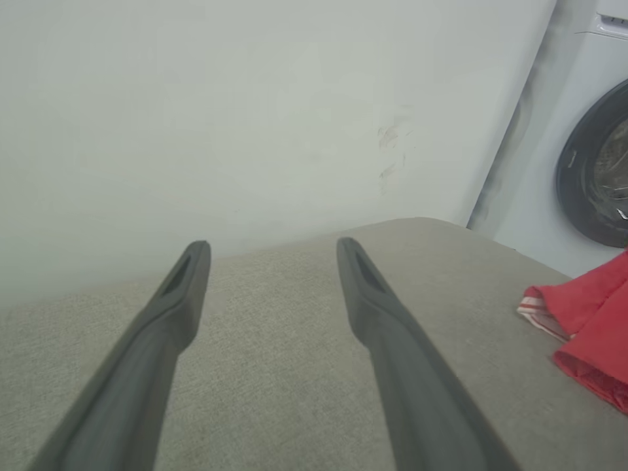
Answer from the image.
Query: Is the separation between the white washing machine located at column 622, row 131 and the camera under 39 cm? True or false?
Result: false
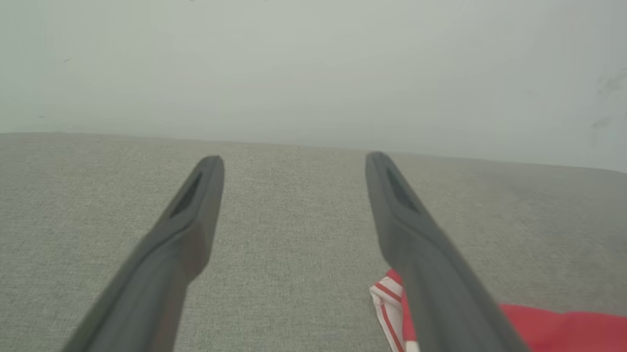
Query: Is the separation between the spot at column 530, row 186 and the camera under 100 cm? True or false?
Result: true
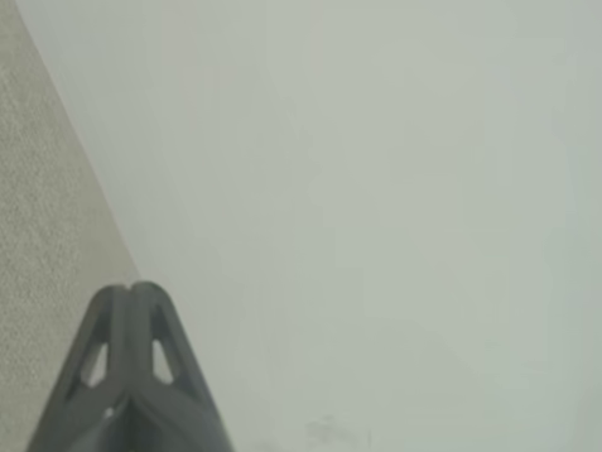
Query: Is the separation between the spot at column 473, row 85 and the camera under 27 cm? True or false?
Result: false
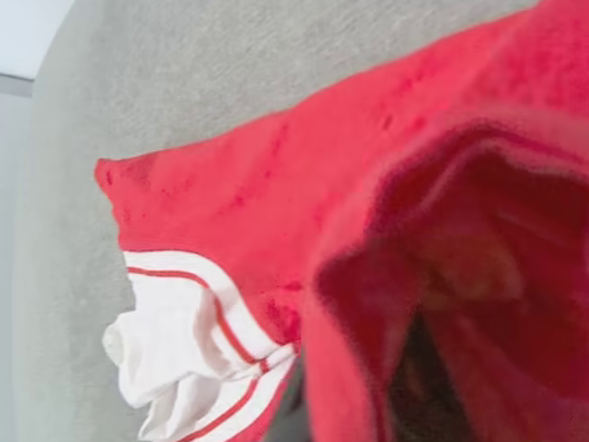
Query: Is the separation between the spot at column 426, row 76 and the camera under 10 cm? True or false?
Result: false
